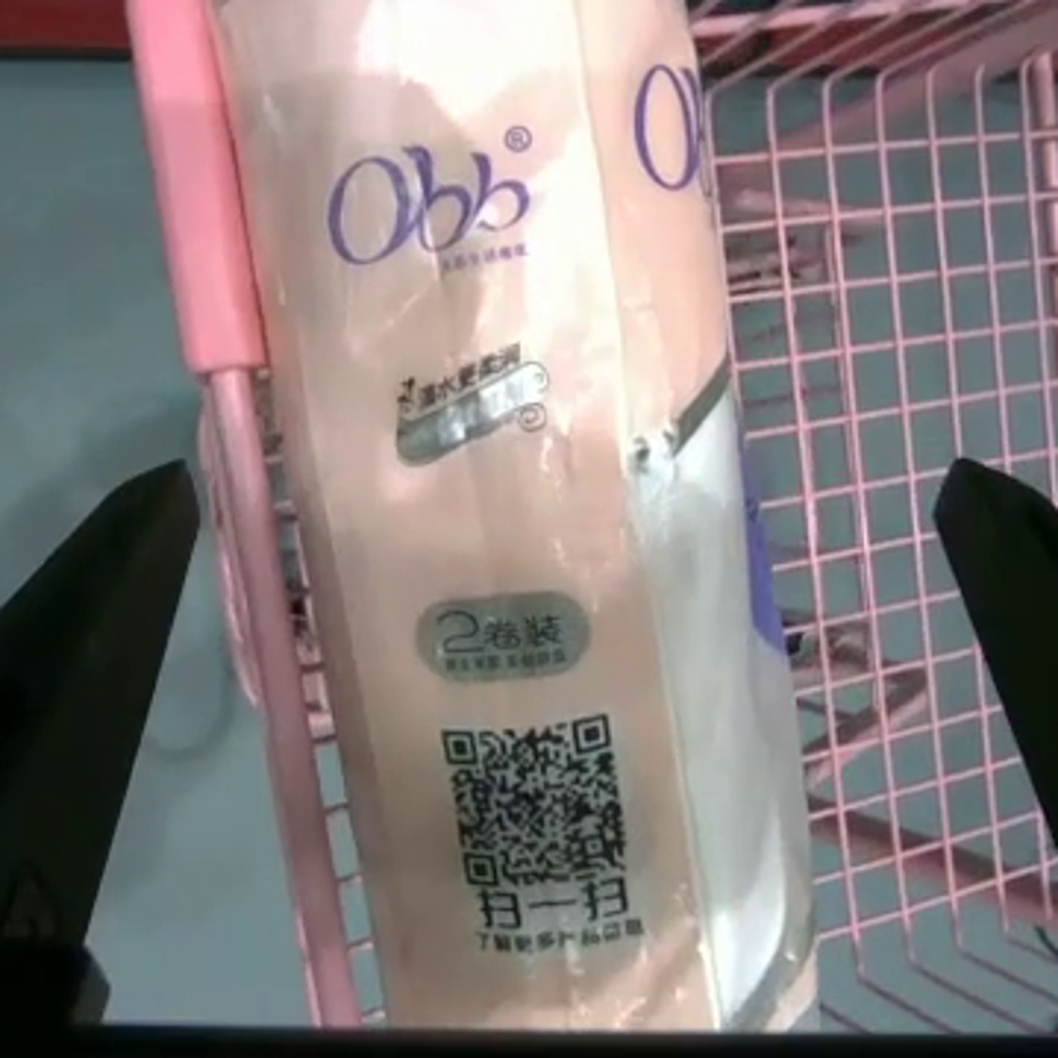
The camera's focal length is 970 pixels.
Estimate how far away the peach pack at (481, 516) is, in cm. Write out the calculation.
Real size ≈ 7.4 cm
Endpoints: (301, 544), (742, 476)
Size in the image = sqrt((742 - 301)^2 + (544 - 476)^2) = 446 px
Depth = focal length * real size / size in the image = 970 * 7.4 / 446 = 16.1 cm
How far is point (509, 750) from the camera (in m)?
0.148
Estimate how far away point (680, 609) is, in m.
0.152
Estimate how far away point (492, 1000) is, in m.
0.155
